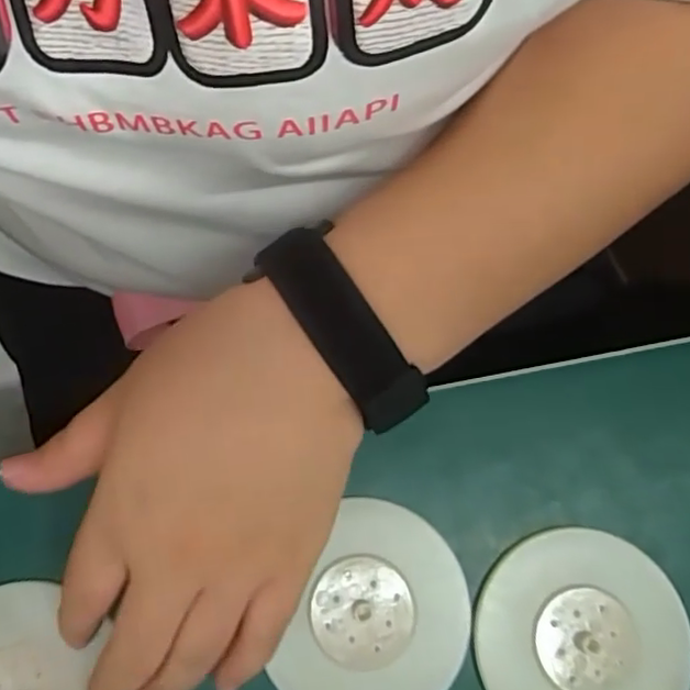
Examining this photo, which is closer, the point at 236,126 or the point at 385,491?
the point at 236,126

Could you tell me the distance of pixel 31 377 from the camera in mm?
487

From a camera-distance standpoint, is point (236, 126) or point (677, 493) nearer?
point (236, 126)

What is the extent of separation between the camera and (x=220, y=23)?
155mm

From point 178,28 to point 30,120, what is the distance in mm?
62

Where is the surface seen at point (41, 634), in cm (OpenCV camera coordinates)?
(-12.2, 11.6, 26.2)

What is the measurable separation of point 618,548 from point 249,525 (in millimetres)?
164

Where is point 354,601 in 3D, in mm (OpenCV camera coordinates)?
(3, 103, 276)

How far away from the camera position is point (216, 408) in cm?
21.0

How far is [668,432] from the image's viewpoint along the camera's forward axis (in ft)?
1.006

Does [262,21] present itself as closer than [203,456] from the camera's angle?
Yes

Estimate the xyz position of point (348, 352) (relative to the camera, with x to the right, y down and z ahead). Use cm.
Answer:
(0.1, 0.2, 21.4)

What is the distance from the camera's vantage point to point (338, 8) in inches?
6.13

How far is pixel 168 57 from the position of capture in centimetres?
16.7

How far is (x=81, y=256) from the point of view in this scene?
30.9 centimetres

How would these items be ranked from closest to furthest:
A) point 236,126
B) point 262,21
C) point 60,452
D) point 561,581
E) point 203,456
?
point 262,21 → point 236,126 → point 203,456 → point 60,452 → point 561,581

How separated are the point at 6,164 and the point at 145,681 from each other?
0.183 metres

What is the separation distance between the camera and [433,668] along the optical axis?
275 mm

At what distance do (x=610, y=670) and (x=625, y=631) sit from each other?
0.054 feet

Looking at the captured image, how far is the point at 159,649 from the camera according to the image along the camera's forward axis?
0.226 metres

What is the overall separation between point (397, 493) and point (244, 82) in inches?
7.21

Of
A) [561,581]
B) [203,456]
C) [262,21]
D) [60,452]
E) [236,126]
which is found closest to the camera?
[262,21]

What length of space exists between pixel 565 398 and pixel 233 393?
0.168 metres
